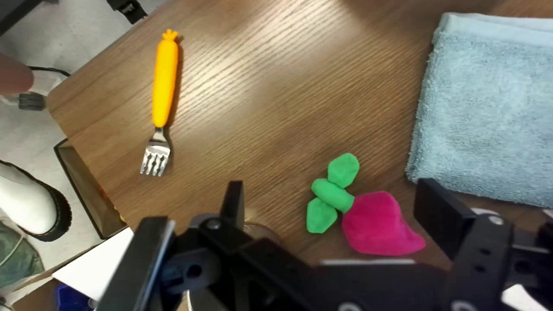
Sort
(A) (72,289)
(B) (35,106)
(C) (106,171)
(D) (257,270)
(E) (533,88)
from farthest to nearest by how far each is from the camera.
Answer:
(B) (35,106), (A) (72,289), (C) (106,171), (E) (533,88), (D) (257,270)

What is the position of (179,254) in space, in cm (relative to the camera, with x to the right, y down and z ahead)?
(-3.2, 3.2, 10.3)

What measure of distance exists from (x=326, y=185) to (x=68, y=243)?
1.233m

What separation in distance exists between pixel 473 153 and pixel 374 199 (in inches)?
4.29

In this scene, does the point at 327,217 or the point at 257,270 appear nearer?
the point at 257,270

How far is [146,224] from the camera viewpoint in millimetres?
111

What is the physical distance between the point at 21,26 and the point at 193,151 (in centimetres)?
121.1

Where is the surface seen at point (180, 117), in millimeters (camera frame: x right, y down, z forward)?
(-105, -43, 345)

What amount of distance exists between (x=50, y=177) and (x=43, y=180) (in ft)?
0.096

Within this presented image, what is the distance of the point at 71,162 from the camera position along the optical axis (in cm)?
87.2

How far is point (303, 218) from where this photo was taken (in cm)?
34.5

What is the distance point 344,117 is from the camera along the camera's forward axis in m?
0.330

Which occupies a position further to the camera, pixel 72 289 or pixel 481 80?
pixel 72 289

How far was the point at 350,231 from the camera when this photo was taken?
0.314 m

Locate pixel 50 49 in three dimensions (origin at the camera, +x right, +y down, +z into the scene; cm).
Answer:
(-80.4, -38.3, 112.6)

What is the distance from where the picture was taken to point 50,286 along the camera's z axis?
36.65 inches

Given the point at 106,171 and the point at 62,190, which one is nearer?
the point at 106,171

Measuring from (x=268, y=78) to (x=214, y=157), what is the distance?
0.102m

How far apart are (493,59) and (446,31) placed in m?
0.050

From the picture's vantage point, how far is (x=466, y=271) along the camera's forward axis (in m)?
0.082

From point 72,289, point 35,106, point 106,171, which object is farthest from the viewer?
point 35,106

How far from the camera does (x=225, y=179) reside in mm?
346

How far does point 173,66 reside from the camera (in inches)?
13.00
